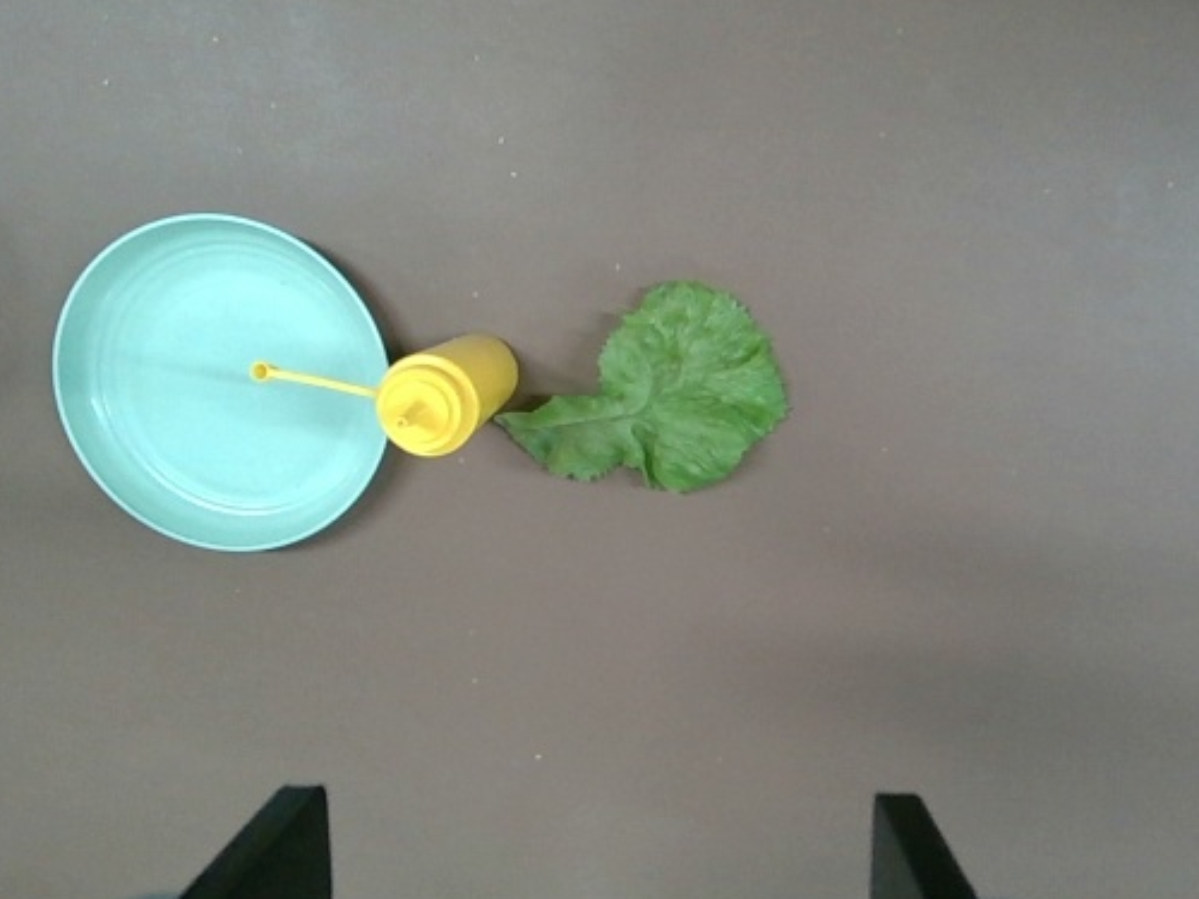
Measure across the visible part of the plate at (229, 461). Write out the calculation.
Real size ≈ 19.8 cm
Opposite edges: (219, 214), (219, 547)
Apparent size = 547 - 214 = 333 px
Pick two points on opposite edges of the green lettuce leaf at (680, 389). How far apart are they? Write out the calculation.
Real size ≈ 14.2 cm
Opposite edges: (573, 478), (756, 327)
Apparent size = √((756 - 573)² + (478 - 327)²) = 237 px
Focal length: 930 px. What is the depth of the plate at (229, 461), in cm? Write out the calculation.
Depth = focal length · real size / apparent size = 930 · 19.8 / 333 = 55.3 cm
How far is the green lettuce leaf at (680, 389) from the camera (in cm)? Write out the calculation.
Depth = focal length · real size / apparent size = 930 · 14.2 / 237 = 55.7 cm
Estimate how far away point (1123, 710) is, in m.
0.604
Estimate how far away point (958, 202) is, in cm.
53.9
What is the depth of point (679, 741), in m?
0.613
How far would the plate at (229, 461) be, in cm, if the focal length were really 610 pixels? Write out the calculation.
Depth = focal length · real size / apparent size = 610 · 19.8 / 333 = 36.3 cm
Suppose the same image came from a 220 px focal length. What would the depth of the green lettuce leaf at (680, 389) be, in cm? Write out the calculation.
Depth = focal length · real size / apparent size = 220 · 14.2 / 237 = 13.2 cm
